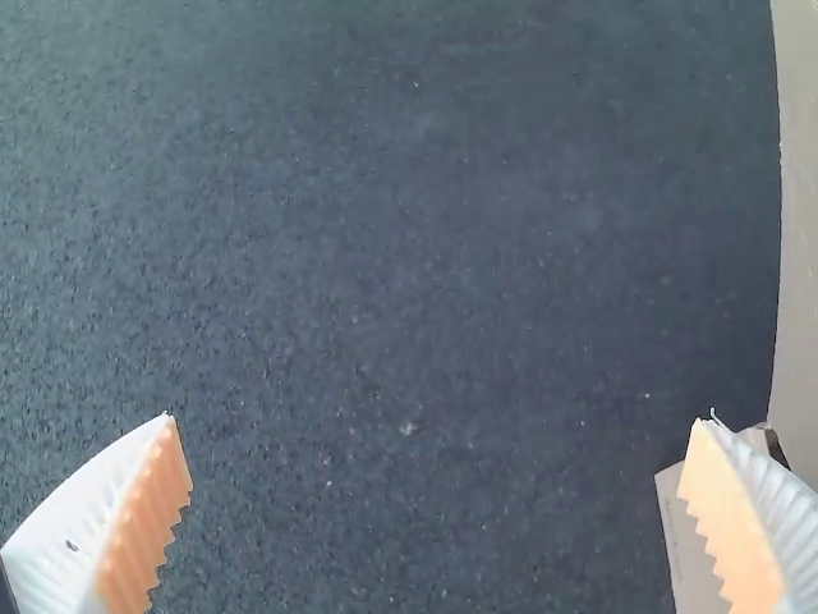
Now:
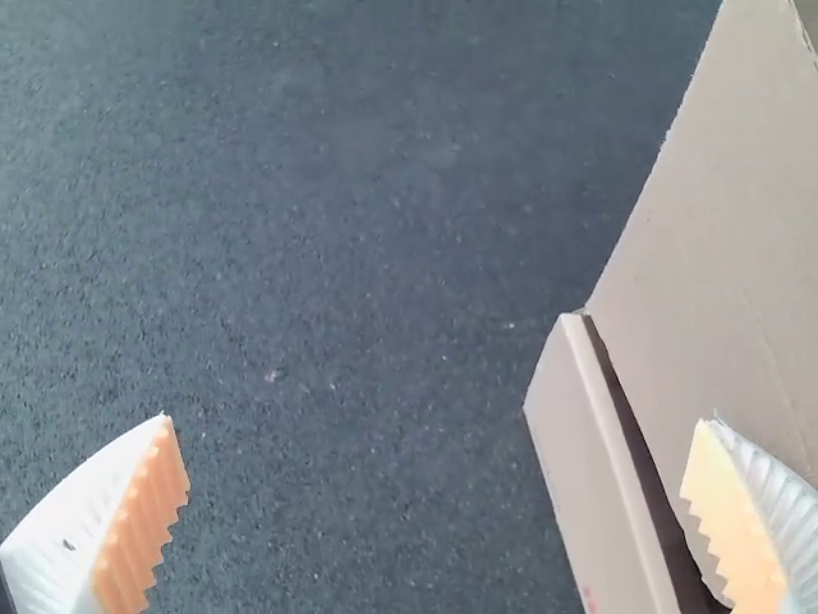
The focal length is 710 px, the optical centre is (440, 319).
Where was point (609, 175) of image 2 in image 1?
[739, 253]
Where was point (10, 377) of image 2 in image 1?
[105, 401]
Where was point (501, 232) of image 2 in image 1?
[641, 302]
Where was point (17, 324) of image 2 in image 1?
[117, 345]
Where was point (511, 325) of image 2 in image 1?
[647, 395]
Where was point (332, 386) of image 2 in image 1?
[470, 444]
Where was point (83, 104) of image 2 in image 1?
[203, 119]
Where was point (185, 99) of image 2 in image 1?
[320, 129]
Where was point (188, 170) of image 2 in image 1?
[323, 205]
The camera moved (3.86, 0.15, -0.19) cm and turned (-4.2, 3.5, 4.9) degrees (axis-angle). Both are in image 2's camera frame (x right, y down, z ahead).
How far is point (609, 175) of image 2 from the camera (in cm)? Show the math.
Same point in image 1: (739, 253)
Lens distortion: too large to triangulate
Depth ~ 29.7 cm
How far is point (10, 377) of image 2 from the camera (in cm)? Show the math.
Same point in image 1: (105, 401)
Lens distortion: too large to triangulate
Depth ~ 25.2 cm
